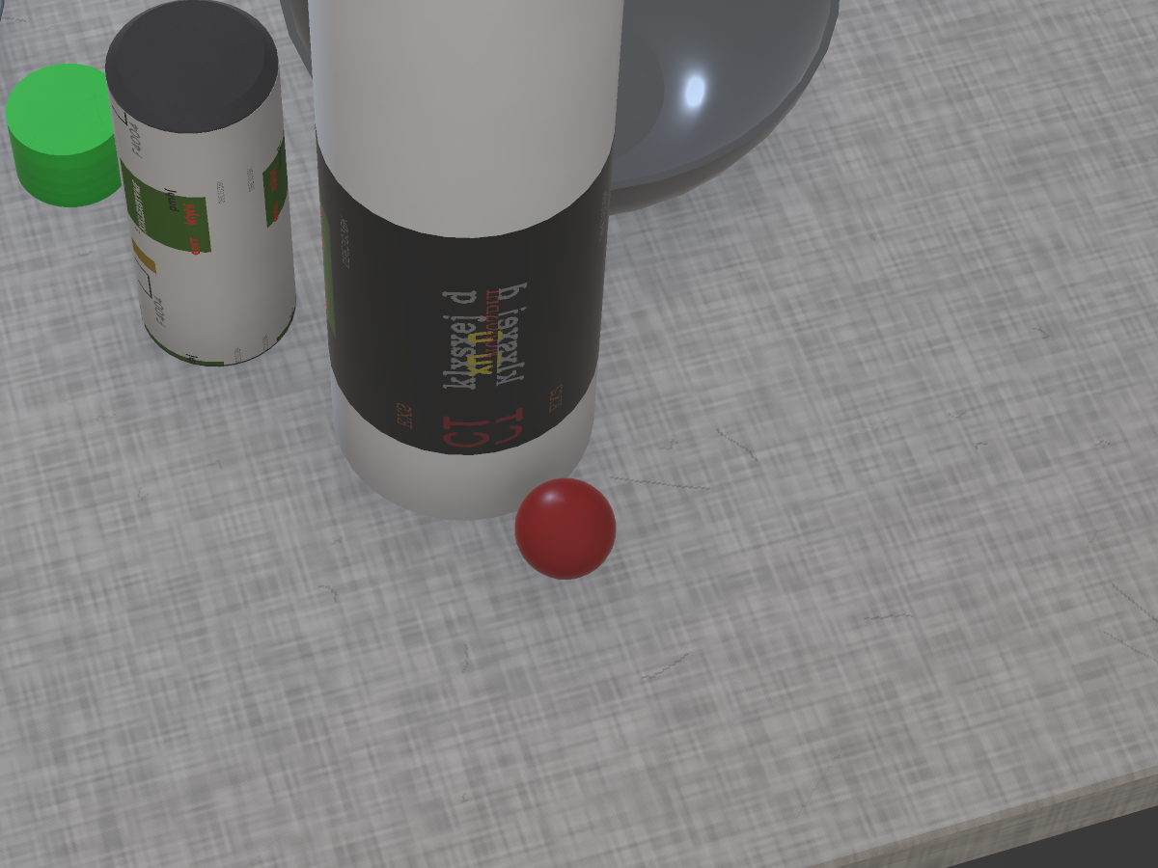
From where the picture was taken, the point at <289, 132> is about one hundred eight centimetres away.
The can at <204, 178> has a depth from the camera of ninety-three centimetres.
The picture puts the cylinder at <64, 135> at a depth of one hundred four centimetres.
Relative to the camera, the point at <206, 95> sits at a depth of ninety-one centimetres.
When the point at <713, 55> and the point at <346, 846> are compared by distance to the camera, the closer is the point at <346, 846>.
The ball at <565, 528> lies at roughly ninety-six centimetres from the camera.
